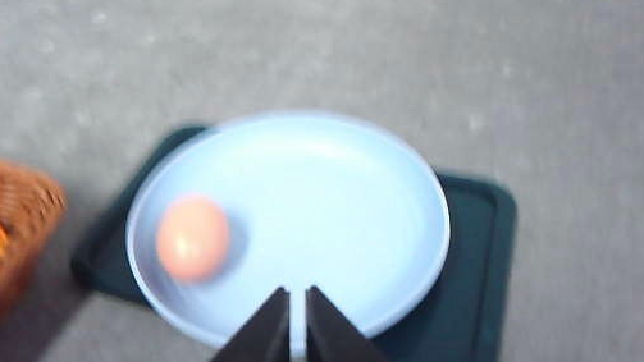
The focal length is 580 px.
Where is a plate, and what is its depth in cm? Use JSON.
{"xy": [333, 205], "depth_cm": 39.4}
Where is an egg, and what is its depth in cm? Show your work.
Pixel: (195, 229)
Endpoints: (192, 196), (192, 280)
Apparent span = 280 - 196 = 84 px
Real span ≈ 5.2 cm
Distance = focal length * real span / apparent span = 580 * 5.2 / 84 = 35.9 cm
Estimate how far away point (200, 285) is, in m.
0.351
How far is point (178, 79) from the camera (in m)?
0.530
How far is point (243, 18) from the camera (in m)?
0.607
